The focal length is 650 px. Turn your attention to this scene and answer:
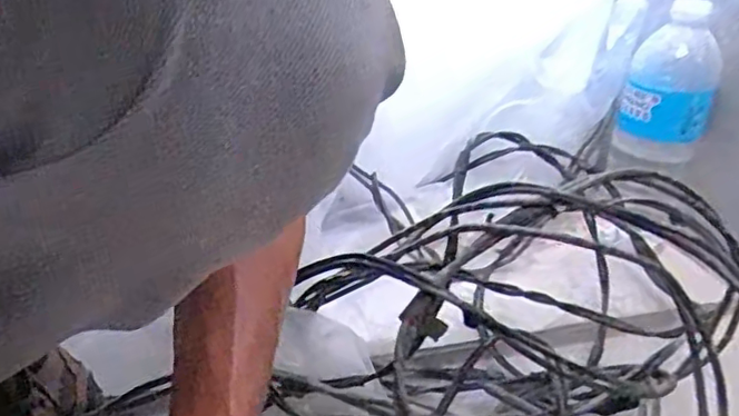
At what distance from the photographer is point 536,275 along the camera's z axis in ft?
2.315

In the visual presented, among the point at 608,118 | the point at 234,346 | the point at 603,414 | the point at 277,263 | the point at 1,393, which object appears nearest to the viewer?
the point at 234,346

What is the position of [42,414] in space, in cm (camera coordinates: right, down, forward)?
(-21.3, 13.5, 40.9)

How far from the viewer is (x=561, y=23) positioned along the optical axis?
0.731 metres

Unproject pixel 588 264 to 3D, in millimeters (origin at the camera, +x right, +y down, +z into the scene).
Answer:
(212, 55, 664)

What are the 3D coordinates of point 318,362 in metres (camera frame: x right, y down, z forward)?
(-0.037, 0.112, 0.473)

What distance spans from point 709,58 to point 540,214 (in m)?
0.351

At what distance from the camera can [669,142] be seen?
2.171ft

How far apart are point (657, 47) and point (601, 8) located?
0.234 feet

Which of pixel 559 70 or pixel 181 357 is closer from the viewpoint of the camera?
pixel 181 357

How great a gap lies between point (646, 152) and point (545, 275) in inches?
6.20

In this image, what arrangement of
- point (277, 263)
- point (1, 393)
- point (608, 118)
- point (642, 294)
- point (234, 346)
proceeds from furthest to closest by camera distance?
point (608, 118) → point (642, 294) → point (1, 393) → point (277, 263) → point (234, 346)

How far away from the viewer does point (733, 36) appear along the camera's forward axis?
66.8 centimetres

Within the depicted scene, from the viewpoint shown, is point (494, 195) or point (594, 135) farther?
point (594, 135)

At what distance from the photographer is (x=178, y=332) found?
13.13 inches

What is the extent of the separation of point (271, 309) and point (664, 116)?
0.494 meters

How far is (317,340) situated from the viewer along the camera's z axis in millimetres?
473

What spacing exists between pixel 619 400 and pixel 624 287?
0.506 feet

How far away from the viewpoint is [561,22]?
2.402 feet

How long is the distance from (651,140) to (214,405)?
1.799ft

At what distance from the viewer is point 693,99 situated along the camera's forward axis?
0.648 m

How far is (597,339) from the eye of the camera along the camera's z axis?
1.962ft

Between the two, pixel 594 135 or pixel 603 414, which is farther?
pixel 594 135
